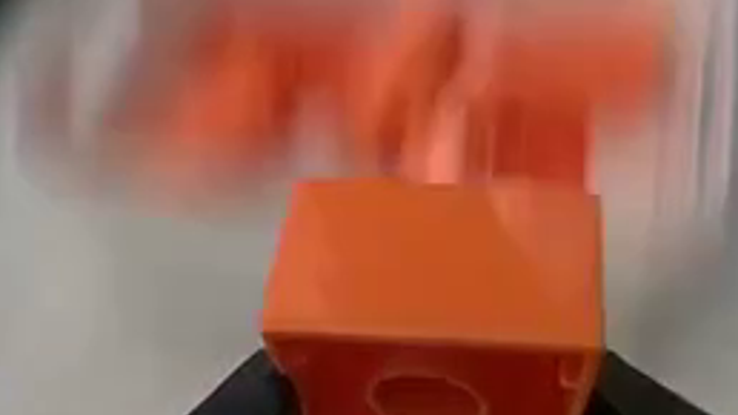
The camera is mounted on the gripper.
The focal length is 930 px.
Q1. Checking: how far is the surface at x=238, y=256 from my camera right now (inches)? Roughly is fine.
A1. 13 inches.

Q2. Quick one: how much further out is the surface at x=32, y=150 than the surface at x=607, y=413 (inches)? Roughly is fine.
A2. 11 inches.

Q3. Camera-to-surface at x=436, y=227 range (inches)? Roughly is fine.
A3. 4 inches.

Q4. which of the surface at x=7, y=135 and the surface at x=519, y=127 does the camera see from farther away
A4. The surface at x=7, y=135.

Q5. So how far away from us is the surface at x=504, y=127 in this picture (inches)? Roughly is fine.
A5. 12 inches.

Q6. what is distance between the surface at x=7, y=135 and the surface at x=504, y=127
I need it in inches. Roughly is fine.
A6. 8 inches.

